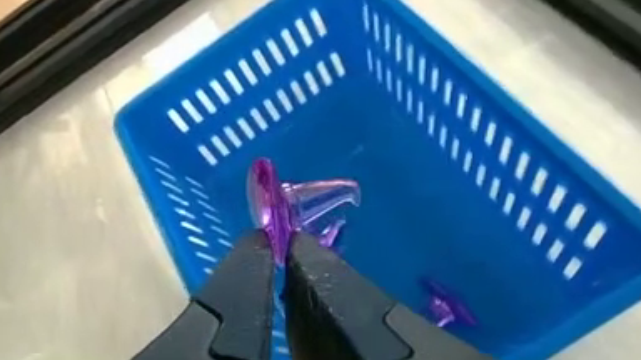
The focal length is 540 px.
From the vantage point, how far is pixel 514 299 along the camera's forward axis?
0.195m

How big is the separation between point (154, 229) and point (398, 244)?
11.3cm

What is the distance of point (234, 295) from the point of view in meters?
0.076

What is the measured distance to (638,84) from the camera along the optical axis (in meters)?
0.224

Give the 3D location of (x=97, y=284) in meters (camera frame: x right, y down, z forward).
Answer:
(-0.105, 0.049, 0.244)

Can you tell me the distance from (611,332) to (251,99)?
154mm

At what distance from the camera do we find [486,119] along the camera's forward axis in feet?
0.594

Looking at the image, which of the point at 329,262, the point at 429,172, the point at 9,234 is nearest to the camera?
the point at 329,262

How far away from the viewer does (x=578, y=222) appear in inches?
6.62

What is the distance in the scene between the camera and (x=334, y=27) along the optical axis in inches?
8.94

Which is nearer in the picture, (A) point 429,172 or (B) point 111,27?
(A) point 429,172

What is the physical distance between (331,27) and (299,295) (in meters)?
0.160

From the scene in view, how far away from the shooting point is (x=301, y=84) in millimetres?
240

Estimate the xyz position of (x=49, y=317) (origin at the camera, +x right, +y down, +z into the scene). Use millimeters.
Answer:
(-129, 66, 242)

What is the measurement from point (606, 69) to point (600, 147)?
3.5 centimetres

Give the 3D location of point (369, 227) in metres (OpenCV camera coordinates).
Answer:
(0.018, 0.019, 0.222)

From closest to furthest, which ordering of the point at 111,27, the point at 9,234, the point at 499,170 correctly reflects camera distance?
the point at 499,170
the point at 9,234
the point at 111,27

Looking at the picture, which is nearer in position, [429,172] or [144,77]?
[429,172]

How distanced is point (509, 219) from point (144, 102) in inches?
5.62

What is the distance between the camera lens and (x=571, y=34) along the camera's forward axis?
0.241 metres

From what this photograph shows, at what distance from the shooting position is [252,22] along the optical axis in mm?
209

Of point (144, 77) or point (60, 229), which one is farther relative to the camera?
point (144, 77)

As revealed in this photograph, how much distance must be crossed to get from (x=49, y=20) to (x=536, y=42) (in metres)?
0.277
